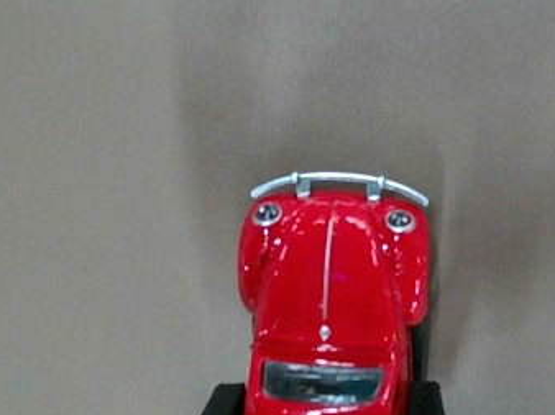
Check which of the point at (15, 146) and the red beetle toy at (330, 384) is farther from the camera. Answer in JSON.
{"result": "point at (15, 146)"}
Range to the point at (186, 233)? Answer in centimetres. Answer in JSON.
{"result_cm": 17.2}
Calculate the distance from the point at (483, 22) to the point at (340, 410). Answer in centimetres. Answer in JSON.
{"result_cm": 9.5}
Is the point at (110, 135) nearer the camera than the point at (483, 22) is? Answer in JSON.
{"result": false}
